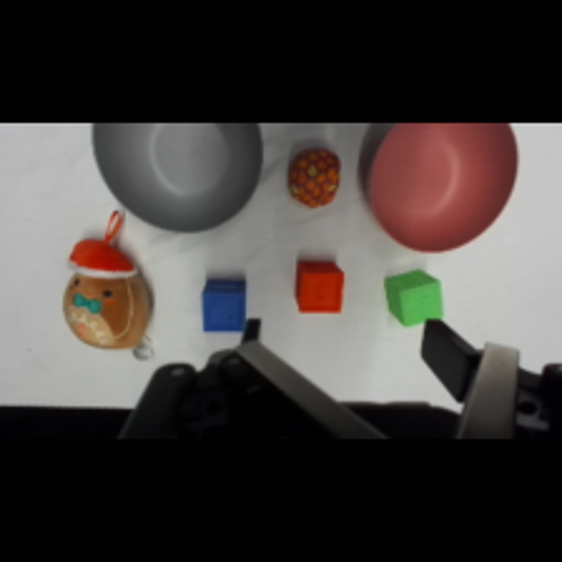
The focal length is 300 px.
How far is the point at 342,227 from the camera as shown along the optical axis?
42.0cm

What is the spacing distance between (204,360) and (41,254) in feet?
0.864

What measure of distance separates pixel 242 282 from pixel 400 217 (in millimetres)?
233

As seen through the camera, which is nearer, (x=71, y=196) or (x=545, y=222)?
(x=71, y=196)

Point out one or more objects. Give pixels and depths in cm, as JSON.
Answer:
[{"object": "table", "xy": [528, 289], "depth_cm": 47.4}]

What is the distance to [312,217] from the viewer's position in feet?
1.354

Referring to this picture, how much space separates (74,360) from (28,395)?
98mm

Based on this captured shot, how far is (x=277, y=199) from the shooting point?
1.317 feet

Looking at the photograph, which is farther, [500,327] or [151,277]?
[500,327]

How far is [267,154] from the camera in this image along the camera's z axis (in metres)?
0.382

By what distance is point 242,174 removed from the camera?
376mm

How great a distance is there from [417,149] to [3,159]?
508mm

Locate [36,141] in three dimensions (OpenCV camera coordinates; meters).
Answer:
(-0.291, -0.170, 0.359)

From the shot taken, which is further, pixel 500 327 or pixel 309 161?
pixel 500 327

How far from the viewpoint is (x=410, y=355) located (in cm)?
49.8

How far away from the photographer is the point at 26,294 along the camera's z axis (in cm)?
41.8

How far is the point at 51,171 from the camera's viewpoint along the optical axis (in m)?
0.371

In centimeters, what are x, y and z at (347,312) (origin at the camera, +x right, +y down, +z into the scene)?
(10.0, 4.2, 46.5)
